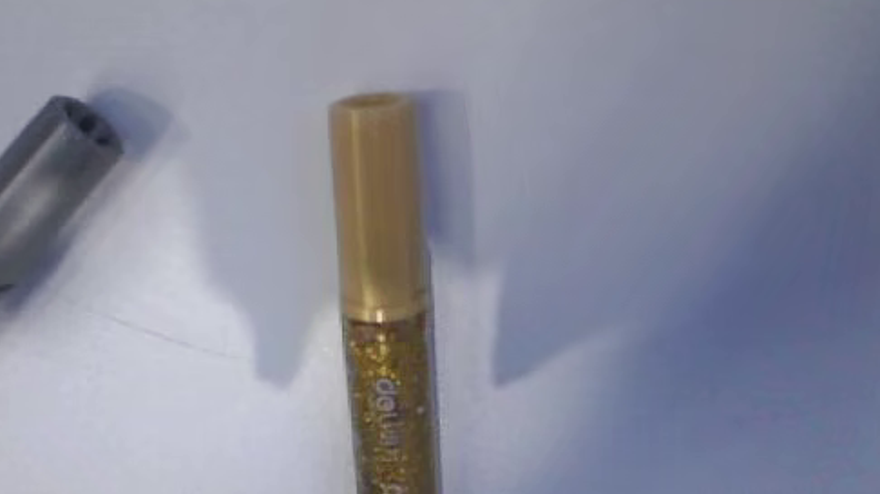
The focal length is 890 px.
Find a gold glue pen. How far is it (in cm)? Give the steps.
Position in the image: (384, 455)
Opposite edges: (353, 418), (437, 413)
Size in pixels = √((437 - 353)² + (418 - 413)²) = 84 px
Physical size ≈ 1.5 cm
Distance from the camera = focal length · physical size / size in pixels = 890 · 1.5 / 84 = 15.9 cm
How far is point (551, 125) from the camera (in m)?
0.134
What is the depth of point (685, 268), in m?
0.144
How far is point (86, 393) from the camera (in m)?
0.158
